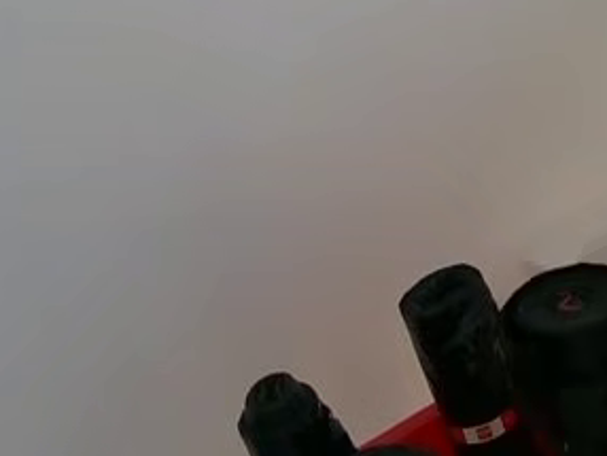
Tell me the distance from the viewpoint to the point at 340,187. In meters, please. Reply in plain English.
Answer:
From where the picture was taken, the point at 340,187 is about 0.535 meters away.
Tell me the distance from the viewpoint to the point at 514,24. In meters, please. Reply in plain English.
Answer:
From where the picture was taken, the point at 514,24 is about 0.558 meters away.
Tell me the distance from the viewpoint to the point at 419,384. In meters, please. Reply in plain English.
Answer:
From where the picture was taken, the point at 419,384 is about 0.587 meters away.
Tell me the distance from the viewpoint to the point at 327,211. In meters, please. Reply in plain English.
Answer:
From where the picture was taken, the point at 327,211 is about 0.536 meters away.
Tell me the distance from the viewpoint to the point at 149,454. In meters, please. Reply in plain English.
Answer:
From where the picture was taken, the point at 149,454 is about 0.525 meters away.
